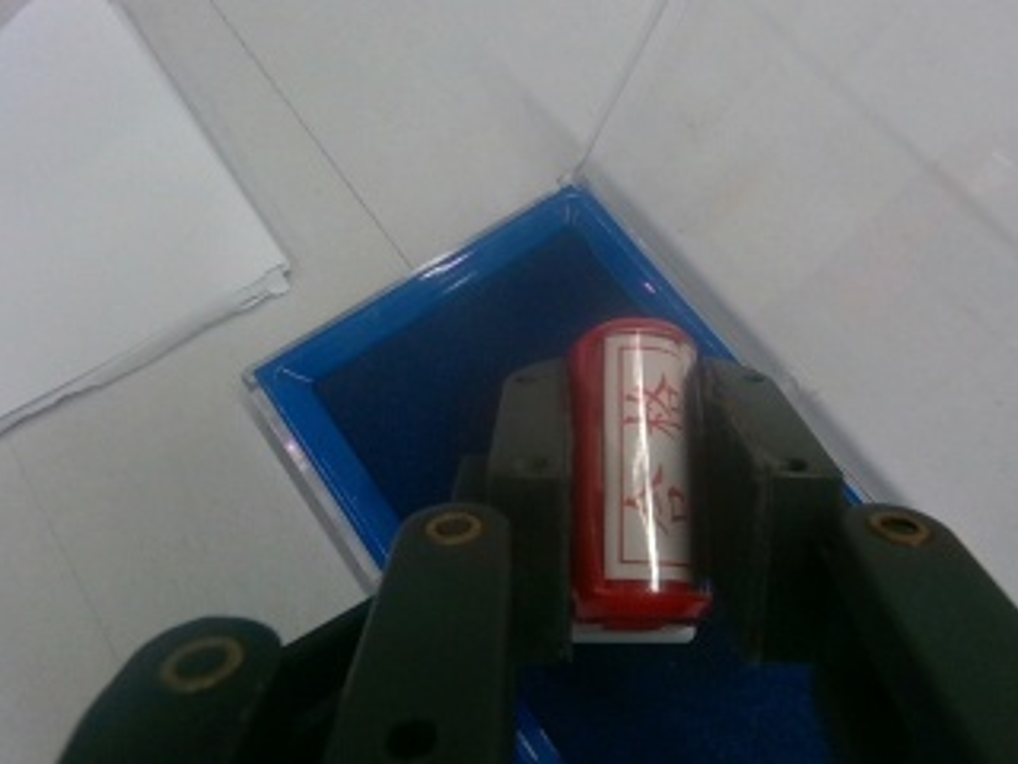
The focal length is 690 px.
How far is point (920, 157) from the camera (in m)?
0.193
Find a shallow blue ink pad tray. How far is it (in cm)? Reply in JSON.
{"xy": [376, 393], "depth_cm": 13.8}
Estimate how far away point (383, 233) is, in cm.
17.0
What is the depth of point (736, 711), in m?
0.122
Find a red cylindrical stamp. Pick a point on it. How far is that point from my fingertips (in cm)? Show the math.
Where the fingertips would meet: pixel (626, 421), depth ≈ 11.2 cm
Red cylindrical stamp: pixel (631, 358), depth ≈ 9.5 cm
Ahead = object depth − fingertip depth = 9.5 − 11.2 = -1.7 cm
Right of the fingertips ≈ -0.1 cm
Down from the fingertips ≈ -1.0 cm
Total distance = √(ahead² + right² + down²) = √((-1.7)² + (-0.1)² + (-1.0)²) = 2.0 cm
